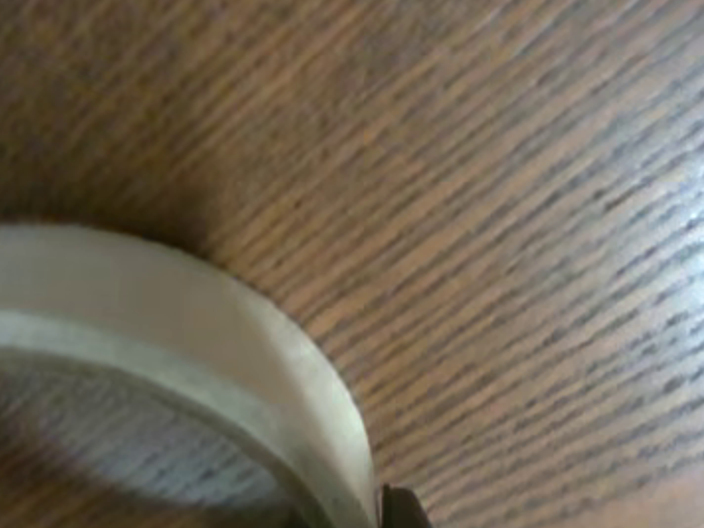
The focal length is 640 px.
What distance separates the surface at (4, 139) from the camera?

8.4 cm

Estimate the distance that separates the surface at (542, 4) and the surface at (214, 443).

7.6 cm

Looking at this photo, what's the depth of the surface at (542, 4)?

7.6 cm

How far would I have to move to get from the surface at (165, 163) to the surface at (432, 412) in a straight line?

5.2 cm

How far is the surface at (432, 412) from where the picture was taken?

9.7 cm

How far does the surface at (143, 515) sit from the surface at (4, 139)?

6.2 cm

